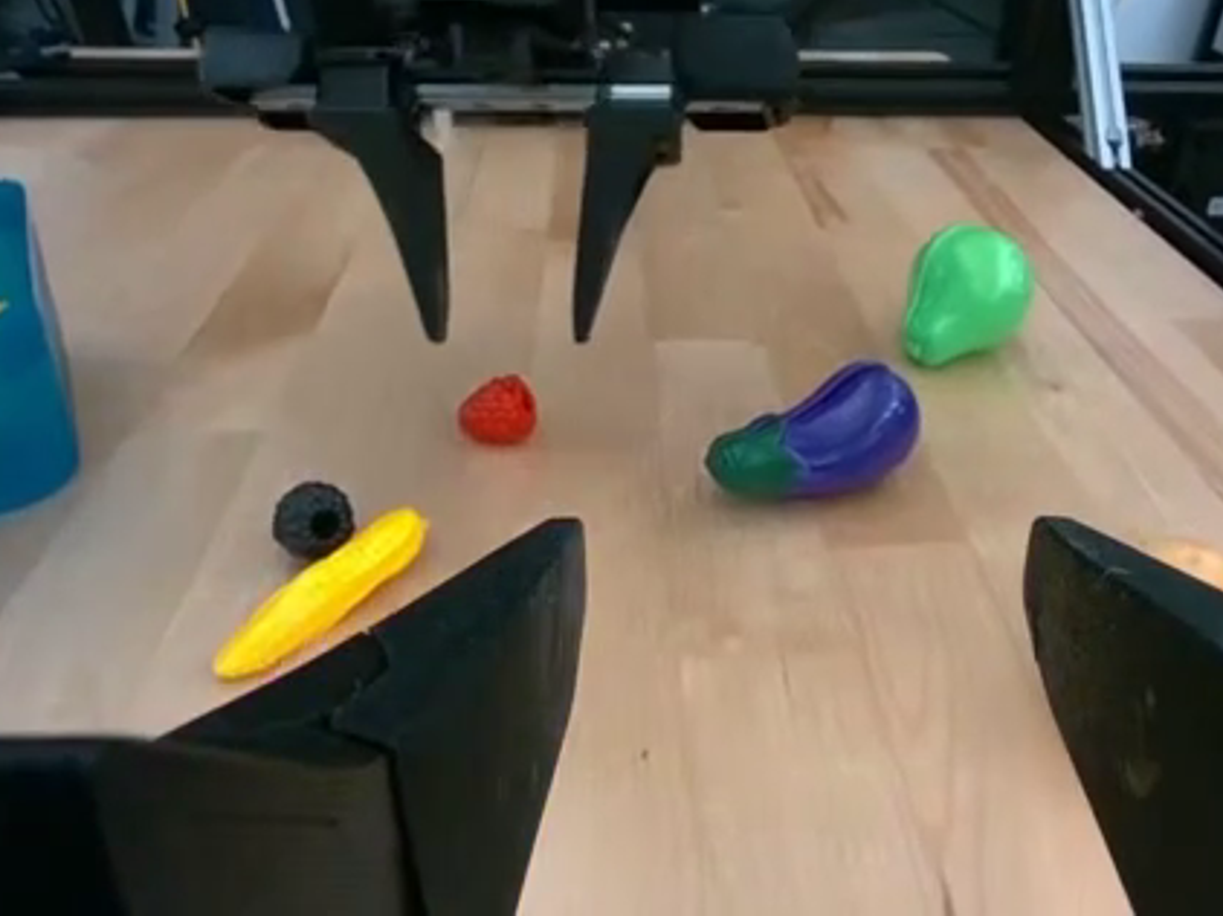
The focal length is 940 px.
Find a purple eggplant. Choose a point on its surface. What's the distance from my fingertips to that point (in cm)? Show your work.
Where the fingertips would meet: at (794, 567), depth ≈ 11.0 cm
Purple eggplant: at (818, 450), depth ≈ 29.0 cm
Forward = object depth − fingertip depth = 29.0 − 11.0 = 18.0 cm
Right of the fingertips ≈ 2.4 cm
Down from the fingertips ≈ -0.5 cm
Distance = √(forward² + right² + down²) = √(18.0² + 2.4² + (-0.5)²) = 18.2 cm
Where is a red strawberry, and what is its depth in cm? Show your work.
Pixel: (502, 407)
Edges: (462, 408), (534, 408)
Apparent span = 534 − 462 = 72 px
Physical span ≈ 2.5 cm
Distance from the camera = focal length × physical span / apparent span = 940 × 2.5 / 72 = 32.6 cm
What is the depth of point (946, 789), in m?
0.220
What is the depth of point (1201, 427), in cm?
34.8
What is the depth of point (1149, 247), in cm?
48.4
